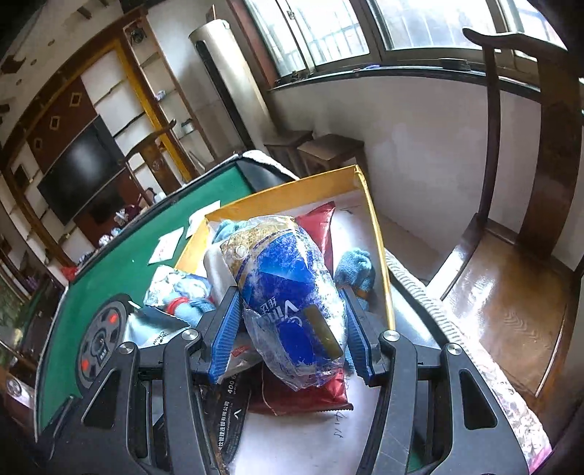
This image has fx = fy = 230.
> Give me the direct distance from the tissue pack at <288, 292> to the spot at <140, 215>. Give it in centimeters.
About 73.6 centimeters.
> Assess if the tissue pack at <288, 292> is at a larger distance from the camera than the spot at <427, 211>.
No.
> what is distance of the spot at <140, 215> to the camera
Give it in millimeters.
About 635 millimeters.
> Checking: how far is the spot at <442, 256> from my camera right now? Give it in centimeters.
About 97.4 centimeters.
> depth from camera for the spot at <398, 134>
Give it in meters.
About 0.855 meters.
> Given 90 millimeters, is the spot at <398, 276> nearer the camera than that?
No.
